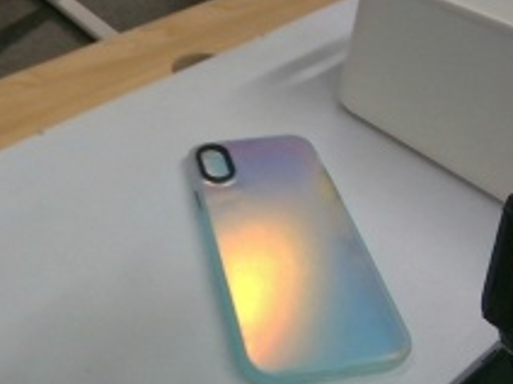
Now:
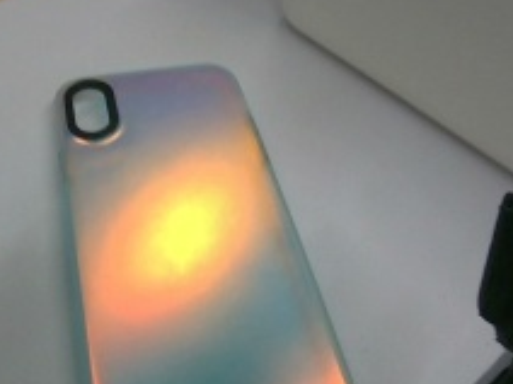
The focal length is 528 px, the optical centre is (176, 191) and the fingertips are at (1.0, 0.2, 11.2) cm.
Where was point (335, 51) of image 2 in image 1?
[380, 126]
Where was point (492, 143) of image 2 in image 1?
[498, 189]
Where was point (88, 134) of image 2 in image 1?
[215, 178]
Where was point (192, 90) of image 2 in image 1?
[282, 151]
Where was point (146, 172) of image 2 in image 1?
[257, 203]
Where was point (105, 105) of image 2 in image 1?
[224, 160]
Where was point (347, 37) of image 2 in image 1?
[389, 116]
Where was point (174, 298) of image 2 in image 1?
[286, 281]
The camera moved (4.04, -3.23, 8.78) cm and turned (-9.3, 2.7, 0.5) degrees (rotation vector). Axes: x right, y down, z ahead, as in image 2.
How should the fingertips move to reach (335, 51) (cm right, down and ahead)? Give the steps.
In image 1: (380, 126)
Lens distortion: small, but the point shifts too little to triangulate reliably
Estimated depth ≈ 23.6 cm
Right of the camera = (x - centre x) · depth / focal length = (335 - 176) · 23.6 / 528 = 7.1 cm
Down from the camera = (y - centre y) · depth / focal length = (51 - 191) · 23.6 / 528 = -6.3 cm
From the fingertips = (right, down, depth) - fingertips = (7.1, -6.3, 23.6) - (1.0, 0.2, 11.2) = (6.1, -6.5, 12.4) cm
Between the fingers? no
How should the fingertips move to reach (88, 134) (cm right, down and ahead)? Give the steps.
In image 1: (215, 178)
Lens distortion: small
With the camera's turn undone = (215, 178) rotated by (9.3, -2.7, -0.5) degrees = (190, 91)
Shift in x = 190 - 88 = 102 px
Pixels from centre = 190 - 176 = 14 px
Depth = (focal length · move right - pixels from centre · move ahead) / shift = (528 · 4.04 - 14 · 8.78) / 102 = (2133.12 - 122.92) / 102 = 2010.2 / 102 = 19.7 cm
Right of the camera = (x - centre x) · depth / focal length = (88 - 176) · 19.7 / 528 = -3.3 cm
Down from the camera = (y - centre y) · depth / focal length = (134 - 191) · 19.7 / 528 = -2.1 cm
From the fingertips = (right, down, depth) - fingertips = (-3.3, -2.1, 19.7) - (1.0, 0.2, 11.2) = (-4.3, -2.3, 8.5) cm
Between the fingers? no
